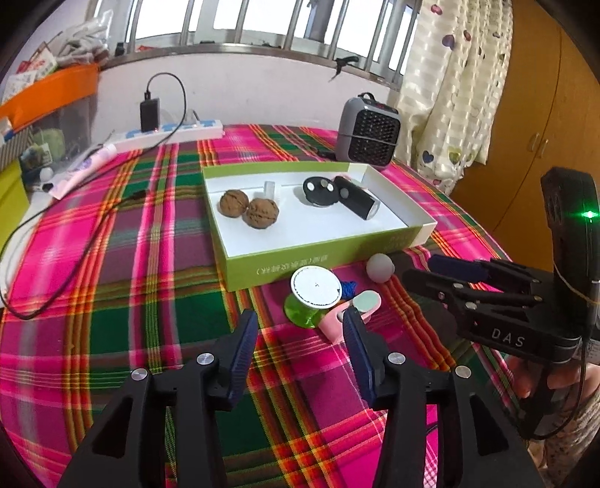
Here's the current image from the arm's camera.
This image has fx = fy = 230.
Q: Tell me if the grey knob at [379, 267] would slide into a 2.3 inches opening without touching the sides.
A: yes
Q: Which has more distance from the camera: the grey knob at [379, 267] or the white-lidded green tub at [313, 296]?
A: grey knob
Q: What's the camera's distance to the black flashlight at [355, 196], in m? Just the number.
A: 0.27
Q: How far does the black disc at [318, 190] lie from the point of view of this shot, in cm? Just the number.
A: 27
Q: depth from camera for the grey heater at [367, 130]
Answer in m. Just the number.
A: 0.34
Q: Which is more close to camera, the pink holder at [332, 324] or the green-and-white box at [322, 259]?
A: pink holder
